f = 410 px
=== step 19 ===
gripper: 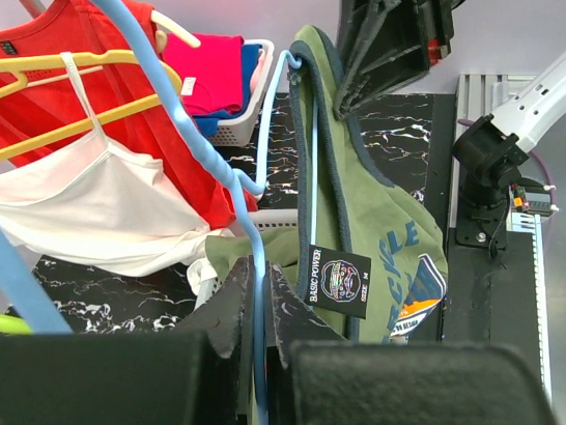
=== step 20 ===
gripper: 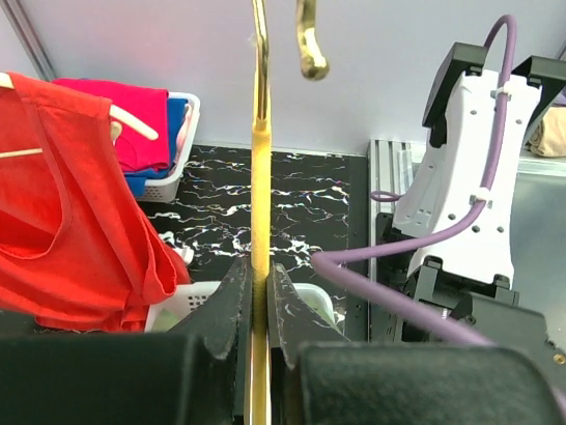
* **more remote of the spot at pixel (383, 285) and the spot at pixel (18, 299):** The spot at pixel (383, 285)
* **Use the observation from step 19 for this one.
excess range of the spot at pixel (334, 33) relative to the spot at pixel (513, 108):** 30 cm
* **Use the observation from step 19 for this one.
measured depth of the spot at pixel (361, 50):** 30 cm
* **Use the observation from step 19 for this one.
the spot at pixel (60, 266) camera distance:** 76 cm
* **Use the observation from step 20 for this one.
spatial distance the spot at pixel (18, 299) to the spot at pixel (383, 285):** 57 cm
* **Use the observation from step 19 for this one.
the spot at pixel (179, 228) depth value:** 57 cm
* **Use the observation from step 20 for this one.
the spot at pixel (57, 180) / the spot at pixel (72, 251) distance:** 14 cm
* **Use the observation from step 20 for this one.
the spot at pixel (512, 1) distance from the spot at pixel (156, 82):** 69 cm
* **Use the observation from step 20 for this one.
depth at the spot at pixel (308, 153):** 92 cm
